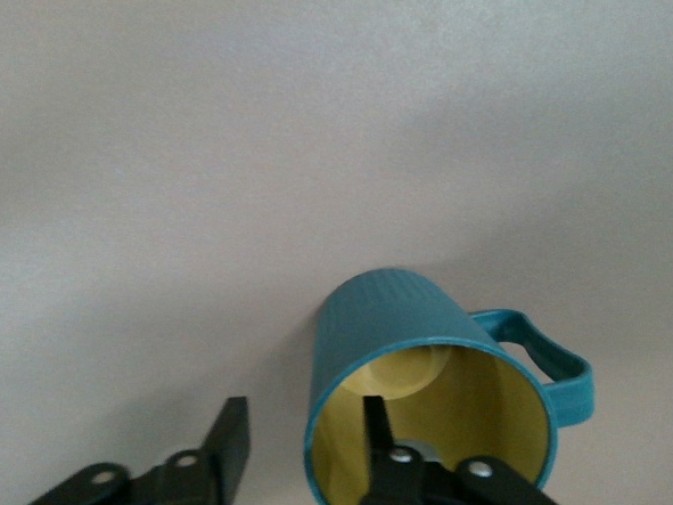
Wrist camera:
[request] Let me know the depth of the cup at <429, 398>.
[reply] About 21.3 centimeters.
[request] Estimate the distance between the camera and pixel <132, 271>.
[reply] About 21.5 centimeters.
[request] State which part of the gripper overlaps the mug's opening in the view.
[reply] the right black finger
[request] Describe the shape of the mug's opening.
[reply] round
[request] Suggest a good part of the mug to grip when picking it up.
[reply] the handle or the rim
